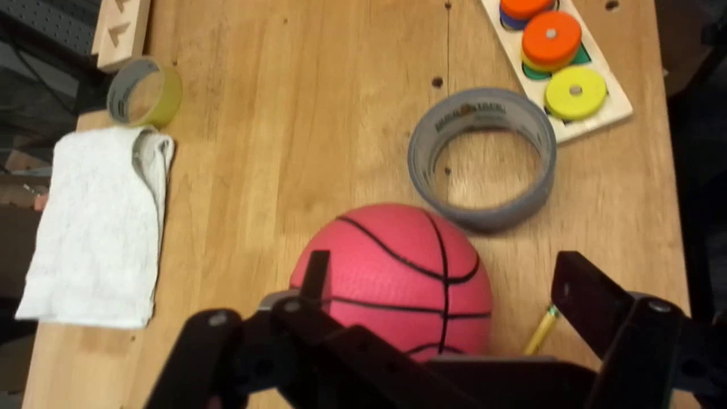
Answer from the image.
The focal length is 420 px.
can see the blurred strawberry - No.
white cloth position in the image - column 101, row 226
